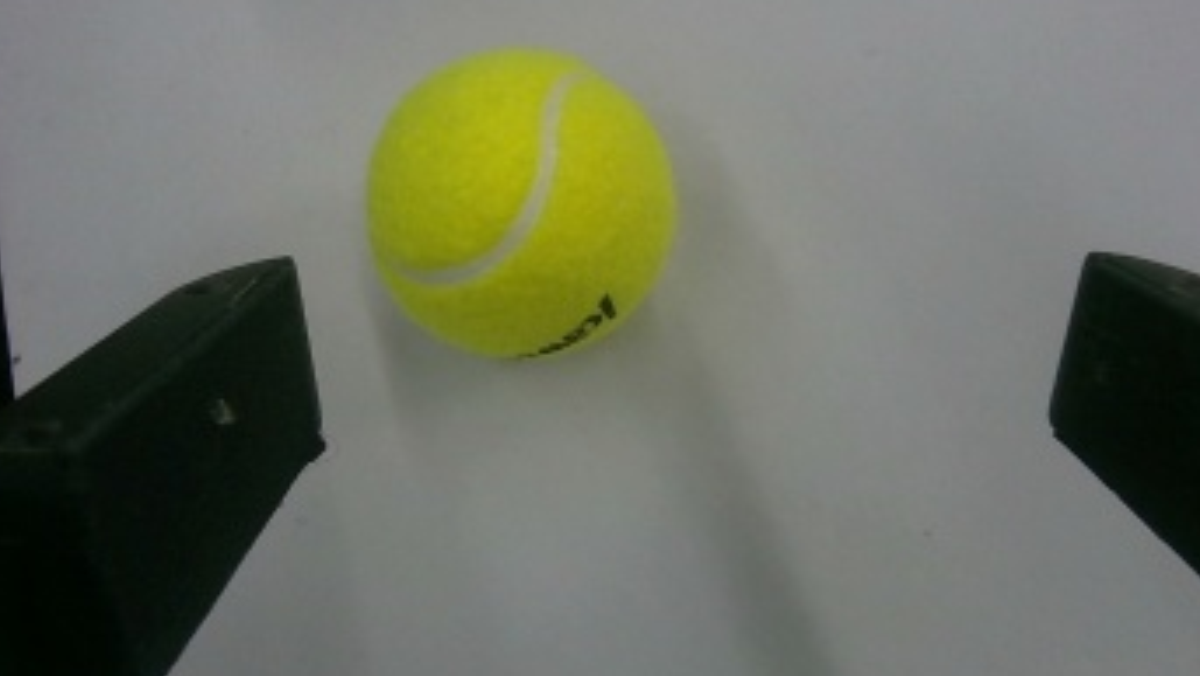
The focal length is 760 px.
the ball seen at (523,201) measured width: 6.2 centimetres.
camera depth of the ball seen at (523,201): 13.8 centimetres.
